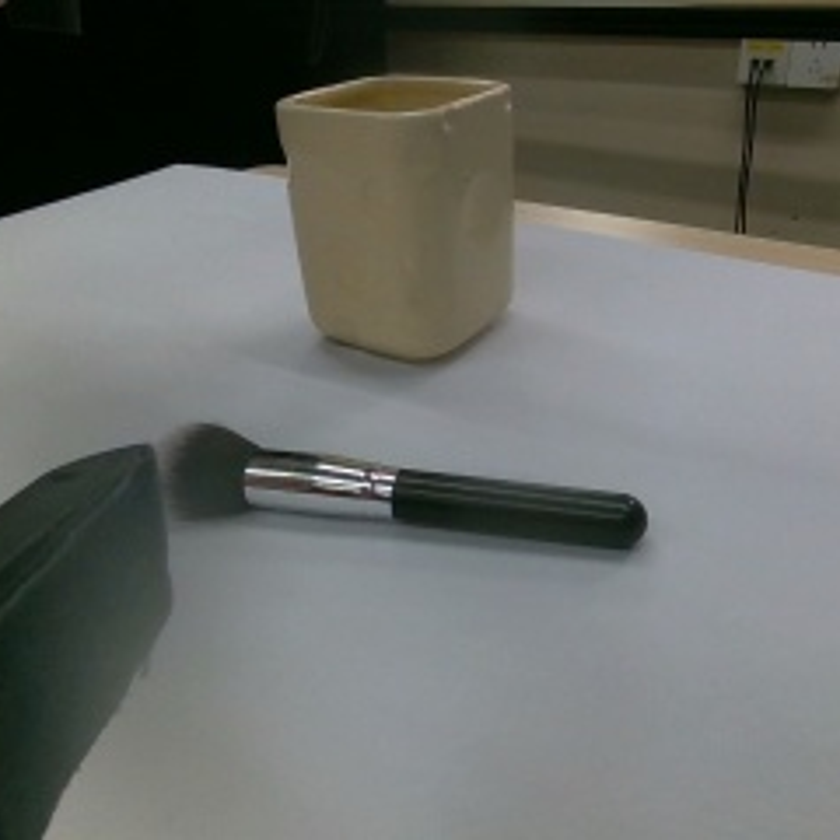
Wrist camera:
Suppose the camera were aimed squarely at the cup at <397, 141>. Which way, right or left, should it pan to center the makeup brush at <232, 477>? left
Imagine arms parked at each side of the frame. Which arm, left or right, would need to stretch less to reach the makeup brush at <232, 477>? left
